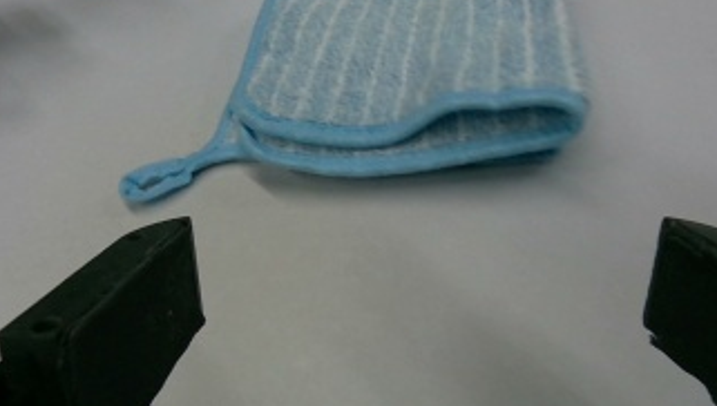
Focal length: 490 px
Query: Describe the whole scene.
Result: A folded cloth with pale stripes and a blue border lies on a plain, light grey surface near the top of the view, its loop pointing to the left. Two black gripper fingers reach in from the lower left and right edges, with empty surface between them. There is a dark blur in the upper left corner.
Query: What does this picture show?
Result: A folded, striped blue cloth with a hanging loop lies on a pale surface, with two dark gripper fingers in the foreground.
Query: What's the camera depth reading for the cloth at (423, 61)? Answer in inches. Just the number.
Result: 8.2
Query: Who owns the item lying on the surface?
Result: Can't tell from the photo.
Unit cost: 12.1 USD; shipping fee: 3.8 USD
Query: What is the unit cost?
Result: 12.1 USD
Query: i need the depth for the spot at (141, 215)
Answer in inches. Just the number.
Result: 8.5
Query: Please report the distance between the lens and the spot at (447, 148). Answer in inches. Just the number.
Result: 7.1
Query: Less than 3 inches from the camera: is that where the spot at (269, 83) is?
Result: no
